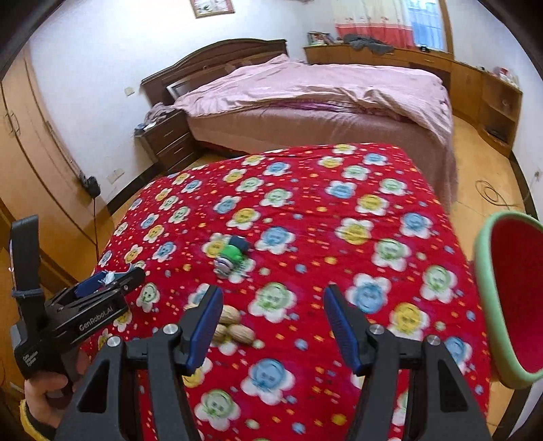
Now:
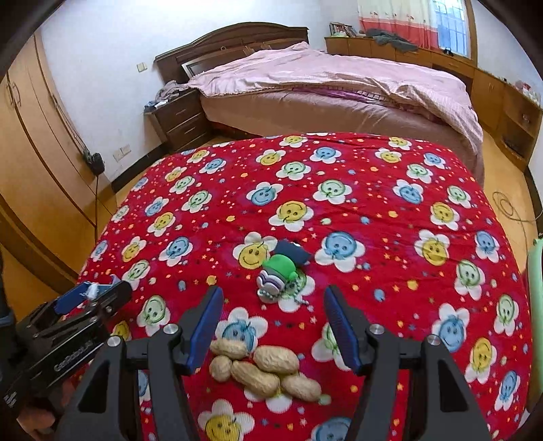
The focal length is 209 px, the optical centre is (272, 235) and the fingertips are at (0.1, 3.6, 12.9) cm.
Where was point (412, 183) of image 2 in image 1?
[346, 182]
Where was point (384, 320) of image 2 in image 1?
[304, 286]
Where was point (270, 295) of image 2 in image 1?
[223, 273]
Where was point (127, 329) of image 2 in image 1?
[129, 312]
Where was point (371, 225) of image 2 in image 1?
[302, 219]
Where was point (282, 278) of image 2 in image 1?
[230, 260]
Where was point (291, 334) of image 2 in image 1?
[236, 298]
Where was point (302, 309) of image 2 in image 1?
[244, 281]
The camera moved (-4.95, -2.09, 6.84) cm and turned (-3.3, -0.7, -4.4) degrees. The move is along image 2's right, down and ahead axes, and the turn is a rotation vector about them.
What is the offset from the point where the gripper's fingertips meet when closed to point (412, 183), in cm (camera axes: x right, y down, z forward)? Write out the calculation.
In image 1: (346, 182)
Lens distortion: too large to triangulate
Estimated depth: about 19.5 cm
Right of the camera: about 16.1 cm
Down from the camera: about -6.1 cm
From the fingertips = (right, down, depth) - fingertips = (16.1, -6.1, 19.5) - (0.1, 3.6, 12.9) = (16.0, -9.7, 6.6) cm
If I closed now, would that point be between the fingertips? no
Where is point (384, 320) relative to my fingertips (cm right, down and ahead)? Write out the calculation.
In image 1: (304, 286)
Lens distortion: too large to triangulate
Estimated depth: about 12.2 cm
Right of the camera: about 7.8 cm
Down from the camera: about 5.9 cm
From the fingertips = (right, down, depth) - fingertips = (7.8, 5.9, 12.2) - (0.1, 3.6, 12.9) = (7.7, 2.3, -0.7) cm
If I closed now, would that point be between the fingertips? no
